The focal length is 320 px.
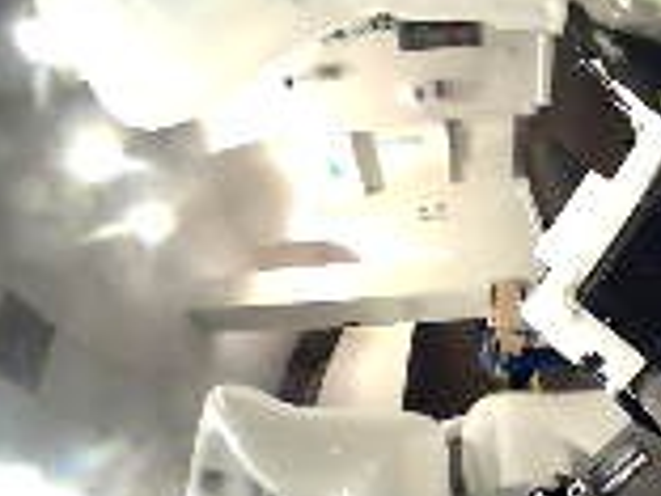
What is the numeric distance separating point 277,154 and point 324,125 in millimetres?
828

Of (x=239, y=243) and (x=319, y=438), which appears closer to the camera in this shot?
(x=319, y=438)

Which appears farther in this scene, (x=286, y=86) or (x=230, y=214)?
(x=230, y=214)

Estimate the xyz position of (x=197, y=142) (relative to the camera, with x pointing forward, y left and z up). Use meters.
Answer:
(3.450, 1.481, 1.109)

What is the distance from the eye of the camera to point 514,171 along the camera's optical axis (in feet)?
10.22

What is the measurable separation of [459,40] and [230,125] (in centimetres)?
226.1

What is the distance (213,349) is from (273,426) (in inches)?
158.94

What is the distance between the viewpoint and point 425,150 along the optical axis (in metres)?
3.31

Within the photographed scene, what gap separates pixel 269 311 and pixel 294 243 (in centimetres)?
135.6

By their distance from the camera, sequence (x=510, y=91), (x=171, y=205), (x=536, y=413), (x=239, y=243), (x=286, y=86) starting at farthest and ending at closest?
1. (x=239, y=243)
2. (x=171, y=205)
3. (x=286, y=86)
4. (x=510, y=91)
5. (x=536, y=413)

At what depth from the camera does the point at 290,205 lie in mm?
4066

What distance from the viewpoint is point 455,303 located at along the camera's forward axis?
263.1 cm

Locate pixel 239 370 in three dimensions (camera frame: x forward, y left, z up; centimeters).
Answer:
(417.7, 126.9, -154.9)

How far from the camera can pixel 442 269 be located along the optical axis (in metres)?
2.76

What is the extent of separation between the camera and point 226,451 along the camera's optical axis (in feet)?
0.91

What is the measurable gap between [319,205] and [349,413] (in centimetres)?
376.3

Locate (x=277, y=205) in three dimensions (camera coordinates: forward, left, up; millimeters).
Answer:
(4104, 663, 516)

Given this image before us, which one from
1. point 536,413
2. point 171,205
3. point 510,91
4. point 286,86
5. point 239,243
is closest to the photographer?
point 536,413

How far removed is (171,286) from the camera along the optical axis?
11.552ft

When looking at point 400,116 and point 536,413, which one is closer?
point 536,413

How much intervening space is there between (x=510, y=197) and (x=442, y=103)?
4.667 feet

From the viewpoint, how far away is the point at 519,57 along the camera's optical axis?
6.930 ft

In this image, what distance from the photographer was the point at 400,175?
3.54 meters
